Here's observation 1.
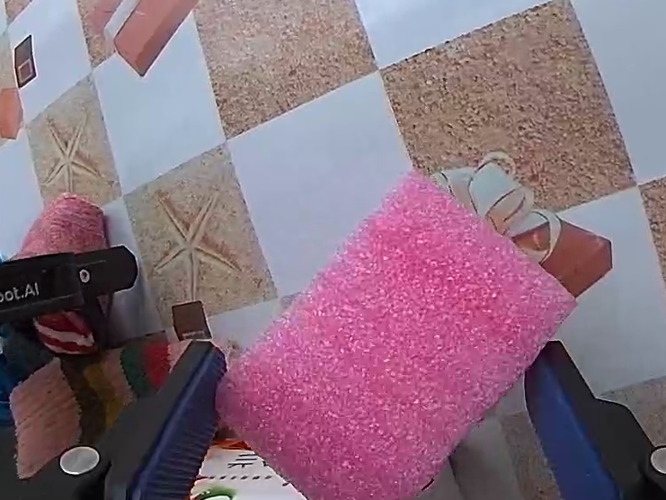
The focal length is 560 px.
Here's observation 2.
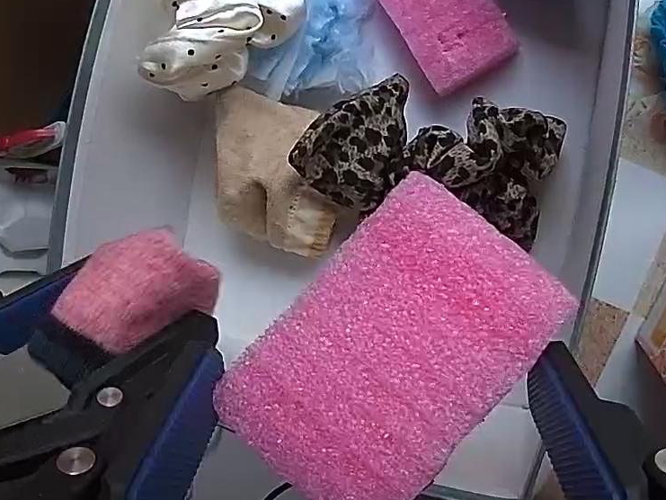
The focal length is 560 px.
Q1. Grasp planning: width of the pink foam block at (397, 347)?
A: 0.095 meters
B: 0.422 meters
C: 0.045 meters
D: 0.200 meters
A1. C

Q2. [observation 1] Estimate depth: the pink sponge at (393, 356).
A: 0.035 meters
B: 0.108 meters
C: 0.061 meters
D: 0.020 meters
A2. B

